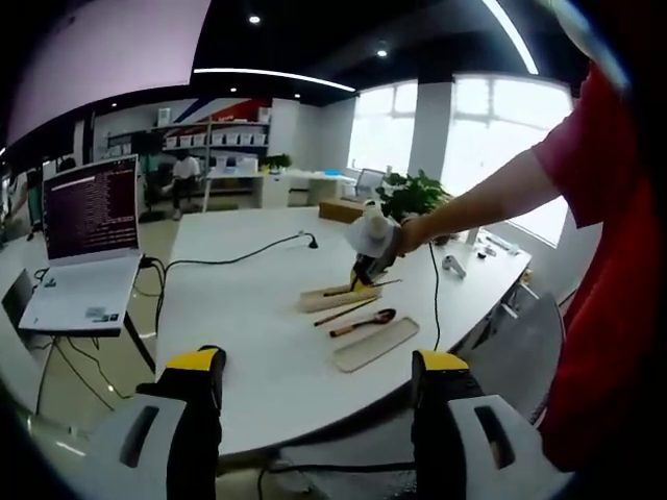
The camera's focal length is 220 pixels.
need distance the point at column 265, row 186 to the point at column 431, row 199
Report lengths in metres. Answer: ~2.144 meters
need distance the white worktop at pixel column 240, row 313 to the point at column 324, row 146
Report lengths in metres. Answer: ~5.551 meters
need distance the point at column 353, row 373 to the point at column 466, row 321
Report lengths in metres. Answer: ~0.386 meters
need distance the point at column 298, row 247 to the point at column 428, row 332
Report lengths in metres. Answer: ~0.546 meters
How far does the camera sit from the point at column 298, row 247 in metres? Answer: ~0.827 meters
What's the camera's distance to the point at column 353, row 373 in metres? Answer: ~0.364 meters
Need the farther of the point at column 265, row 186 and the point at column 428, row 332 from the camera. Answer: the point at column 265, row 186
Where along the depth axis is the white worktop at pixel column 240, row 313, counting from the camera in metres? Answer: ~0.472 meters
